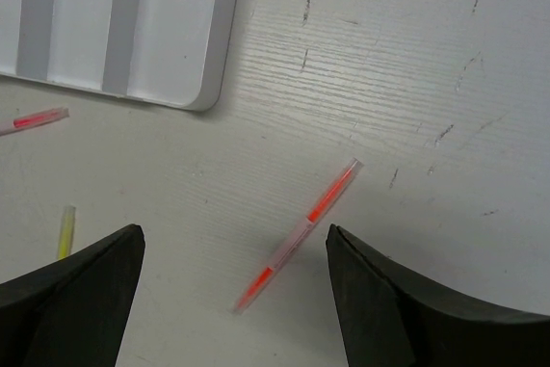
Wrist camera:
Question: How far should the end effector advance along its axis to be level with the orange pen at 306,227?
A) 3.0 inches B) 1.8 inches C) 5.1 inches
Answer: A) 3.0 inches

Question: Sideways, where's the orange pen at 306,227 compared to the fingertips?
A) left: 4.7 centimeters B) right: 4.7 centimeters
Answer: B) right: 4.7 centimeters

